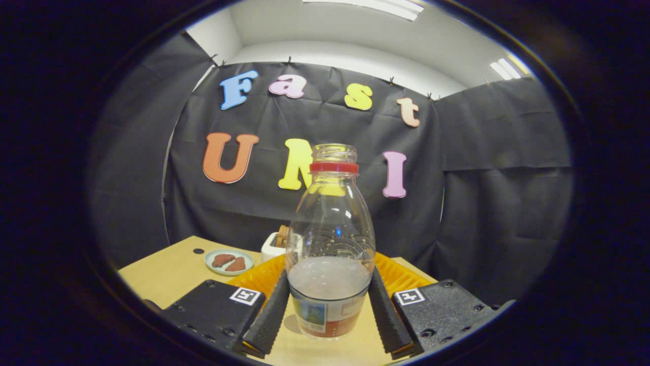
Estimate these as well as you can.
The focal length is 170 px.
<question>Give the depth of the spot at [435, 288] relative to the camera. Answer in a sentence.</question>
<answer>The photo places the spot at [435, 288] at a depth of 0.060 m.</answer>
<question>Give the depth of the white box near [273, 251] relative to the camera. Answer in a sentence.</question>
<answer>The photo places the white box near [273, 251] at a depth of 0.424 m.</answer>
<question>Give the depth of the orange ribbed mat near [264, 277] relative to the camera. Answer in a sentence.</question>
<answer>The photo places the orange ribbed mat near [264, 277] at a depth of 0.089 m.</answer>
